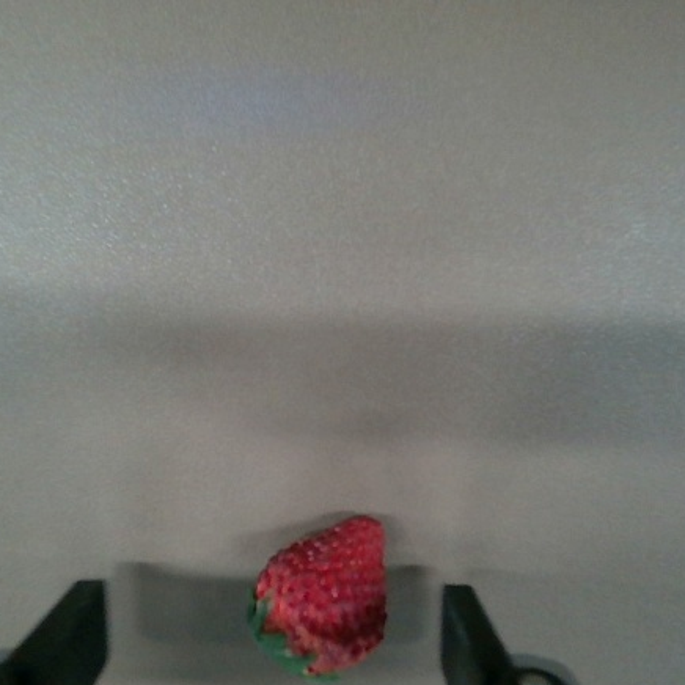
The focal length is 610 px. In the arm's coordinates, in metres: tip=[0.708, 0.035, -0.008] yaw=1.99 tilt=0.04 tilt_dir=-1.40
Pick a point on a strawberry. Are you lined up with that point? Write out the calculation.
Strawberry: at (321, 596)
Where the gripper would land: (279, 600)
Offset right in the picture ≈ 0.011 m
Offset up in the picture ≈ 0.016 m
Picture right, in the arm's axes = (cos(yaw), sin(yaw)) = (cos(1.99), sin(1.99)) = (-0.407, 0.913)
Picture up, in the arm's axes = (-sin(yaw), cos(yaw)) = (-0.913, -0.407)
Move = offset right * picture right + offset up * picture up = 0.011 * (-0.407, 0.913) + 0.016 * (-0.913, -0.407) = (-0.019, 0.004) m
Target = tip + move = (0.708, 0.035) + (-0.019, 0.004) = (0.689, 0.039) m
Length of the move = sqrt((-0.019)^2 + 0.004^2) = 0.019 m
Lined up (within 0.02 m)? 0.019 < 0.02, so yes
